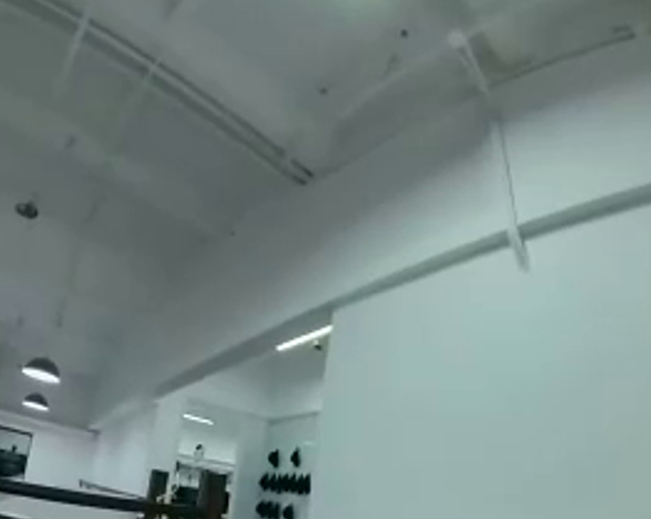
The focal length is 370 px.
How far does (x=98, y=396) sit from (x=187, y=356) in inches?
192.73

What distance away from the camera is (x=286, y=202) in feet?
10.74

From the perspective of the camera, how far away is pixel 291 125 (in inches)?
114.36

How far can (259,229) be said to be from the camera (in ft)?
11.38

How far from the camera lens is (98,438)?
23.262 feet

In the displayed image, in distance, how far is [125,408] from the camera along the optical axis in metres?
5.28

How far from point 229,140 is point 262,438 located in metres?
4.17

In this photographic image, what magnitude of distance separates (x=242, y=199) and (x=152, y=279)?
2208 mm

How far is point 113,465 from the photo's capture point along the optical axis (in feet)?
18.64

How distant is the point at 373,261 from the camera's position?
191.5 cm

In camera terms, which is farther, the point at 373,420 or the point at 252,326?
the point at 252,326

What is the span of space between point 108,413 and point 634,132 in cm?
738.6

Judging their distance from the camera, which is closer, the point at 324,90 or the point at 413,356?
the point at 413,356

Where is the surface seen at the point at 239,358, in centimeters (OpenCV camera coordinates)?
(-69.9, 75.5, 294.9)

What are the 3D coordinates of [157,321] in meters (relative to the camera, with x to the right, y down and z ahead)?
(-2.293, 0.732, 5.069)

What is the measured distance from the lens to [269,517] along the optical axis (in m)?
4.48

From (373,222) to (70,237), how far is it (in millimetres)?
4280

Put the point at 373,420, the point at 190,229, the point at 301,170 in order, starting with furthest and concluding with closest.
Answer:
the point at 190,229 → the point at 301,170 → the point at 373,420

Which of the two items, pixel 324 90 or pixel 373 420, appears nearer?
pixel 373 420

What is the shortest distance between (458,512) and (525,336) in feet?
2.08

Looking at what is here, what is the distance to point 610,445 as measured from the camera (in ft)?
2.35

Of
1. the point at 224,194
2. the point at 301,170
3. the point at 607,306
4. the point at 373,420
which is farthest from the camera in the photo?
the point at 224,194

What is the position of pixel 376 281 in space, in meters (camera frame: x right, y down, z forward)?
(0.239, 0.101, 1.809)
